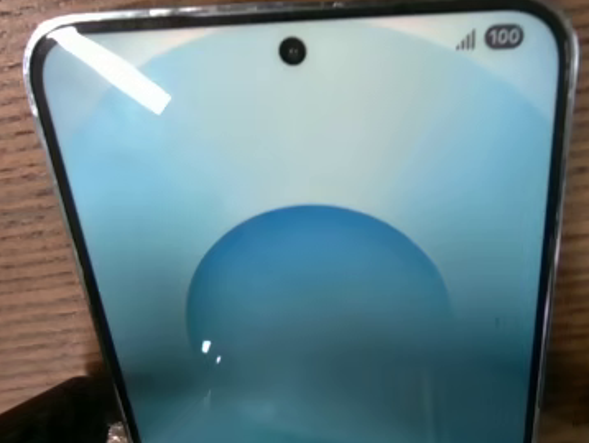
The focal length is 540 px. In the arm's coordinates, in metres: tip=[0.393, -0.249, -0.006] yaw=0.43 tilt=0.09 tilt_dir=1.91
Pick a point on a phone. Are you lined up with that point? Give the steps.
Phone: pixel (308, 150)
Where the gripper would land: (357, 409)
Offset right in the picture ~ -0.007 m
Offset up in the picture ~ 0.047 m
Picture right, in the arm's axes = (cos(yaw), sin(yaw)) = (cos(0.43), sin(0.43)) = (0.909, 0.417)
Picture up, in the arm's axes = (-sin(yaw), cos(yaw)) = (-0.417, 0.909)
Move = offset right * picture right + offset up * picture up = -0.007 * (0.909, 0.417) + 0.047 * (-0.417, 0.909) = (-0.026, 0.040) m
New position = tip + move = (0.393, -0.249) + (-0.026, 0.040) = (0.367, -0.209) m
Distance to move = sqrt((-0.026)**2 + 0.040**2) = 0.048 m
Lined up (within 0.02 m)? 0.048 >= 0.02, so no
